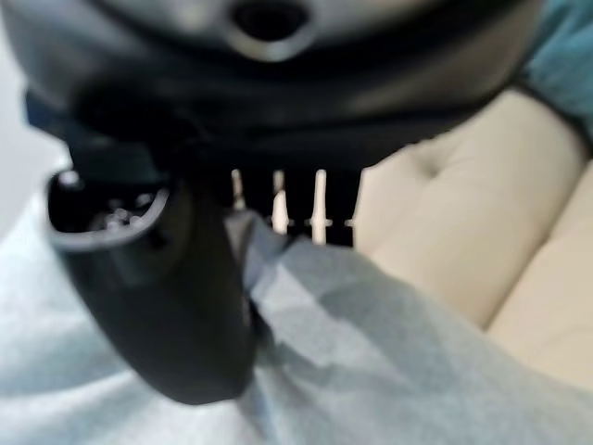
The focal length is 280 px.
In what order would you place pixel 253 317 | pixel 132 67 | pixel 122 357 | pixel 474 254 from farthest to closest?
1. pixel 474 254
2. pixel 253 317
3. pixel 122 357
4. pixel 132 67

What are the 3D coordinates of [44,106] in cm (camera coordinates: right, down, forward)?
(-4.8, -2.4, 5.2)

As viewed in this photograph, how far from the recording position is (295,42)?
0.044 m

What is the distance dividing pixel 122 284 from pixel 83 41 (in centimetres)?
4.6

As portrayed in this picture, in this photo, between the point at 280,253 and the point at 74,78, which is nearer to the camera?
the point at 74,78

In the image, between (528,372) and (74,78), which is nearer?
(74,78)

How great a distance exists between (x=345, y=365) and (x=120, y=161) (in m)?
0.118

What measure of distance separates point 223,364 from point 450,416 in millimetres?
104

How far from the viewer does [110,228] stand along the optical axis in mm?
60

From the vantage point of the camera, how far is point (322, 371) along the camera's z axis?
0.416 feet

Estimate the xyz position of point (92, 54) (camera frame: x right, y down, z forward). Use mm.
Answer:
(-32, -28, 43)

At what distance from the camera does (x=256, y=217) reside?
125mm

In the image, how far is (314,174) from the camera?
11.6 centimetres

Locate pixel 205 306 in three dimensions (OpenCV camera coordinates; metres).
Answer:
(-0.025, 0.020, 0.075)

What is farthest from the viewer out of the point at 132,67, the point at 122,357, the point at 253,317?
the point at 253,317

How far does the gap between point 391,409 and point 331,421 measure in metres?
0.028

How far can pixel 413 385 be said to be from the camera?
5.00 inches

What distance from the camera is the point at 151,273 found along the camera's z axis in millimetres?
63

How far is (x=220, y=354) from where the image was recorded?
0.286 ft

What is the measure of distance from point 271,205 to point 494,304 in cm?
36.5

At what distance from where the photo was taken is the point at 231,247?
0.082 meters

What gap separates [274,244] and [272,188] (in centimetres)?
2.5

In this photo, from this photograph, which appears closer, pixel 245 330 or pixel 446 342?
pixel 245 330
